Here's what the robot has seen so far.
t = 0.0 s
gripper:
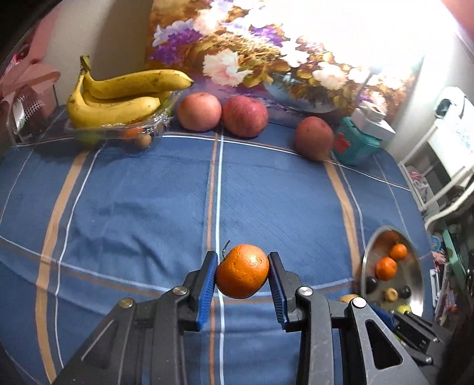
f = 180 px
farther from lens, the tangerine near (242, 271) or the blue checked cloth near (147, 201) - The blue checked cloth.
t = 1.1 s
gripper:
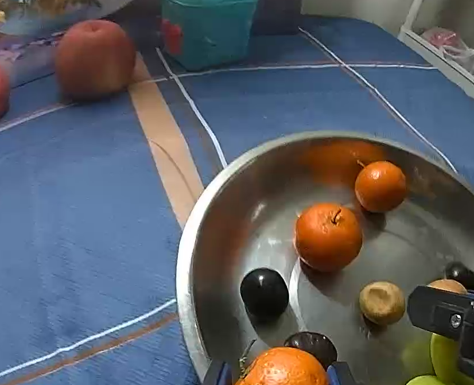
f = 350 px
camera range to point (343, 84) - 14.3 in.
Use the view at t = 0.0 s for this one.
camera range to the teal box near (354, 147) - 12.3 in.
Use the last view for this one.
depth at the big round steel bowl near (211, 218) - 7.4 in.
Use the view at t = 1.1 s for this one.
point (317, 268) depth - 7.6 in.
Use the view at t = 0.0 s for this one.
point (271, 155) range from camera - 11.7 in.
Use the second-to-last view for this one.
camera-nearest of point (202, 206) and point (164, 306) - Point (164, 306).
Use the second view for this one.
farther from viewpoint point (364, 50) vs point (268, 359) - Point (364, 50).
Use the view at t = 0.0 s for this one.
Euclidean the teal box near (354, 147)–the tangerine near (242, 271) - 13.8 in.
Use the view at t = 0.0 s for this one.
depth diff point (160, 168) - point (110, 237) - 2.7 in.
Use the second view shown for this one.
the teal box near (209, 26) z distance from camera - 12.5 in.
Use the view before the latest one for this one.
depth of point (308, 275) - 7.7 in.
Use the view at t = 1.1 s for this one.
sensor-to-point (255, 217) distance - 8.5 in.
